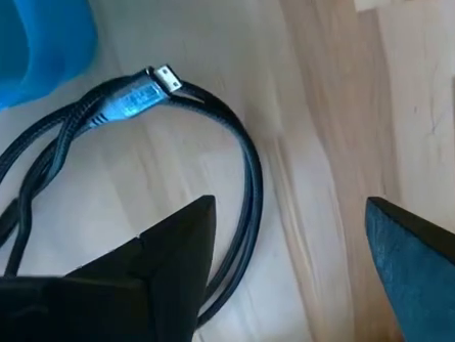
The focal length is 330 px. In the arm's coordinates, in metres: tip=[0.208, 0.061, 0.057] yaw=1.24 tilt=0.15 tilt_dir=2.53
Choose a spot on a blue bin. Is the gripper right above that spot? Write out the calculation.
Blue bin: pixel (14, 34)
Spot straight below the gripper: (278, 171)
Gap right in the image ≈ -0.119 m
Gap up in the image ≈ 0.067 m
Image right, in the arm's axes = (cos(yaw), sin(yaw)) = (cos(1.24), sin(1.24)) = (0.325, 0.946)
Image up, in the arm's axes = (-sin(yaw), cos(yaw)) = (-0.946, 0.325)
Move = gap right × image right + gap up × image up = -0.119 × (0.325, 0.946) + 0.067 × (-0.946, 0.325) = (-0.102, -0.091) m
New position = tip + move = (0.208, 0.061) + (-0.102, -0.091) = (0.106, -0.030) m
Distance to move = √((-0.102)² + (-0.091)²) = 0.137 m
Lined up (within 0.02 m)? 0.137 ≥ 0.02, so no
